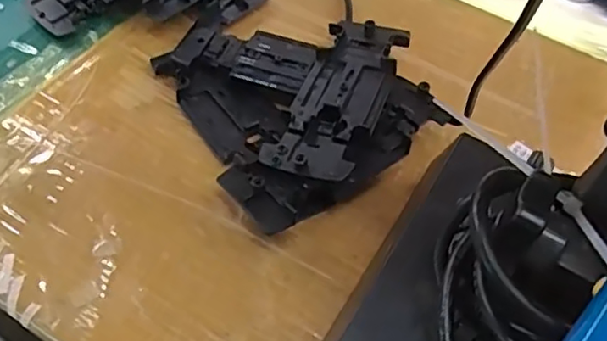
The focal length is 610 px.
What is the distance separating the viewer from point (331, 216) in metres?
0.314

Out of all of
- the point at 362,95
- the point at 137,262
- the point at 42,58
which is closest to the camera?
the point at 137,262

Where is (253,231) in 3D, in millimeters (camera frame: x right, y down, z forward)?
(-25, 31, 308)

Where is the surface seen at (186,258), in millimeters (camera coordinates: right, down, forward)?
(-57, 43, 300)

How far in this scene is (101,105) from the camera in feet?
1.161

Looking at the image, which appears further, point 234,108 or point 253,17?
point 253,17

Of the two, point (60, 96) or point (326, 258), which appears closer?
point (326, 258)

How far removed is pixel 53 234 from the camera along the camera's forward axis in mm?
304

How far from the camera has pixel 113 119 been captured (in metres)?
0.348

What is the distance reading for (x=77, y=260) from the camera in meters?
0.295

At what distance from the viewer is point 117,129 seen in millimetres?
344

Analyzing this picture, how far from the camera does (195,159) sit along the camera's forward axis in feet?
1.100

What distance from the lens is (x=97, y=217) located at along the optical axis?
1.012 feet

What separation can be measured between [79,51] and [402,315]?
0.855ft

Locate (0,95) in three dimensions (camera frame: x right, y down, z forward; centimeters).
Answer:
(-17.7, -4.4, 35.9)

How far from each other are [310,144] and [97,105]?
0.434ft

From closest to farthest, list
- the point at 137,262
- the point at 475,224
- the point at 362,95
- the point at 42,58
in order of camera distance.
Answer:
the point at 475,224 → the point at 137,262 → the point at 362,95 → the point at 42,58

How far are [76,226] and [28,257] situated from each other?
26 millimetres

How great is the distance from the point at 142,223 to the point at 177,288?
39 millimetres

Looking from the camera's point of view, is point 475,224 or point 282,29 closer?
point 475,224

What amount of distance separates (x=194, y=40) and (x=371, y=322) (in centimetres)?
20.8

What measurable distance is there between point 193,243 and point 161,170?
1.90 inches

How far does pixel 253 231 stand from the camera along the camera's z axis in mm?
308
